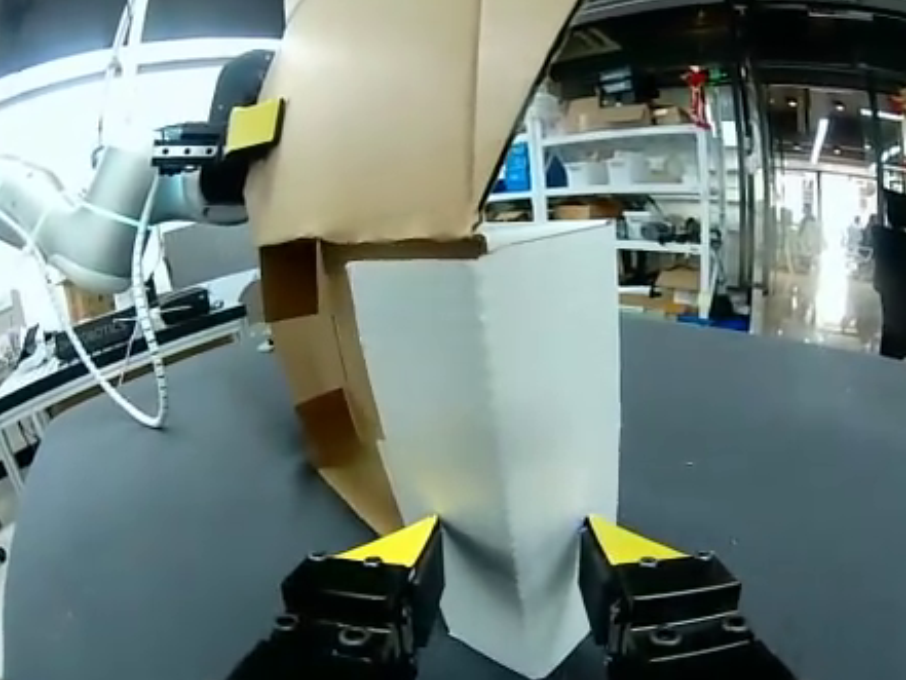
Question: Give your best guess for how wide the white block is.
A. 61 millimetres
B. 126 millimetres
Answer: A

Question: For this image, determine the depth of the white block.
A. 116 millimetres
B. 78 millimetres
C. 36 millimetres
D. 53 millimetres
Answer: B

